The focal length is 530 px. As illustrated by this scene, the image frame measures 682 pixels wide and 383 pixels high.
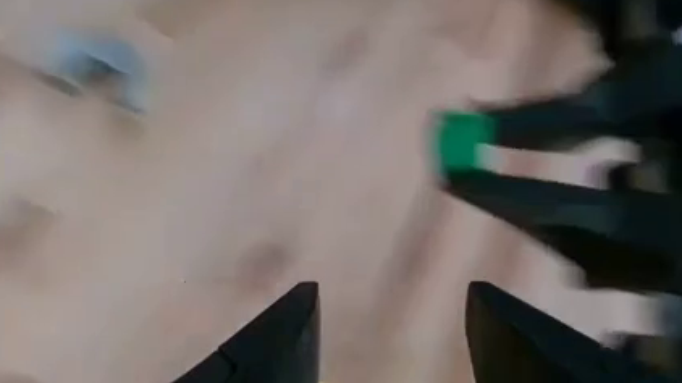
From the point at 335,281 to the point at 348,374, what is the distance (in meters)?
0.050

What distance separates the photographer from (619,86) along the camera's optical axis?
0.181 meters

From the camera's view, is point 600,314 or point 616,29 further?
point 600,314

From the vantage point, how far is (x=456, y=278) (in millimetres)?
329

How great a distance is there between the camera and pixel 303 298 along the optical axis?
9.5 centimetres

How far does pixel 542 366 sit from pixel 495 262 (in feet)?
0.944

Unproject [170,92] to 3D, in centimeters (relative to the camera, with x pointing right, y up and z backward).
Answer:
(-9.7, 5.6, -30.3)

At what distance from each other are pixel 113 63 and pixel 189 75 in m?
0.047

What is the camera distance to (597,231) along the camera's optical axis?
0.562ft

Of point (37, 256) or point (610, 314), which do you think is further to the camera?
point (610, 314)

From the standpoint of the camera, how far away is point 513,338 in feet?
0.262

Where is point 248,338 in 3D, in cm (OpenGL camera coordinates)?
(-1.4, -2.2, -7.8)

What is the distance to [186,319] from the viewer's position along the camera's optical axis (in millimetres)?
250

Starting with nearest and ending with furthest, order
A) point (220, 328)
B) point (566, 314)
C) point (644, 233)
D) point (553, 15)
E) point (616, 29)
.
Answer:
point (644, 233) < point (616, 29) < point (220, 328) < point (566, 314) < point (553, 15)

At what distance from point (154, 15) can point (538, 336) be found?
312 mm

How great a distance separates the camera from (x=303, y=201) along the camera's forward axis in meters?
0.307

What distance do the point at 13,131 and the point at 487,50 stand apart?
35.7 centimetres

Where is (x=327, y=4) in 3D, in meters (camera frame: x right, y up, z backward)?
(-0.010, 0.138, -0.392)

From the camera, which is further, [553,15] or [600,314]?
[553,15]

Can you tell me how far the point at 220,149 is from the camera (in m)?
0.300

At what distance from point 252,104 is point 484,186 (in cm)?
18.6

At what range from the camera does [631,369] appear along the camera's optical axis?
6.7 cm

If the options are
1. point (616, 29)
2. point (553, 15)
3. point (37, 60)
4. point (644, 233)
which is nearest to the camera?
point (644, 233)
